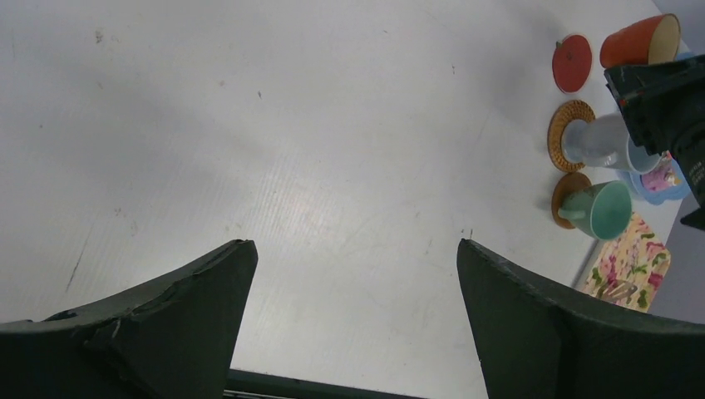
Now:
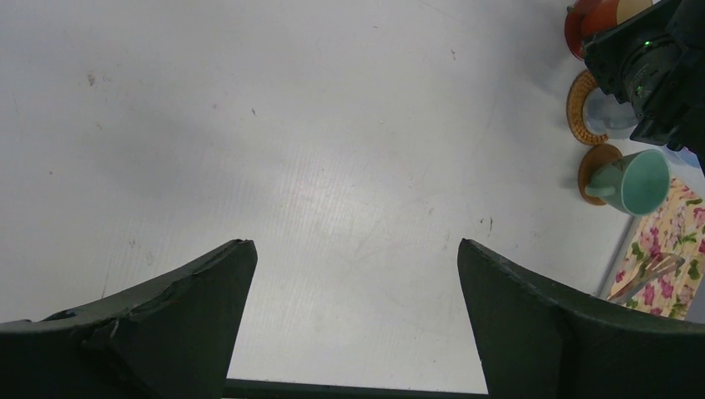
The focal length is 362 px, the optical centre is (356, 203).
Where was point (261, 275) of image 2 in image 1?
hidden
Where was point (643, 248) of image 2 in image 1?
[602, 274]
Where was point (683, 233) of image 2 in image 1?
[636, 264]
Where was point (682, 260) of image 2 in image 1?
[634, 288]
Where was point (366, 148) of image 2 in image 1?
[363, 146]
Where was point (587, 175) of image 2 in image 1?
[560, 199]
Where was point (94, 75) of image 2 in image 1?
[102, 33]
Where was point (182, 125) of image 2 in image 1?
[186, 97]
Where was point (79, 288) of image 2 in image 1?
[53, 252]
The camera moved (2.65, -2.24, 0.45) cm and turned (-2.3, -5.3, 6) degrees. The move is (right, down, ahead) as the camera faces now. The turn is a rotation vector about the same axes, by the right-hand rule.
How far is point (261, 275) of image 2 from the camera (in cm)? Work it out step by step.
Match in image 1: hidden, so can't triangulate
Estimated depth ≈ 37.5 cm
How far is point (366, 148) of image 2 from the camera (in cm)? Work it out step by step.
Match in image 1: (363, 146)
Lens distortion: small
Without the rotation = (363, 146) rotated by (2.3, 5.3, -6) degrees = (390, 128)
Parallax in x = 390 - 366 = 24 px
Pixels from centre = 390 - 356 = 34 px
Depth = (focal length × move right - pixels from centre × move ahead) / parallax = (362 × 2.65 - 34 × 0.45) / 24 = (959.3 - 15.3) / 24 = 944 / 24 = 39.3 cm
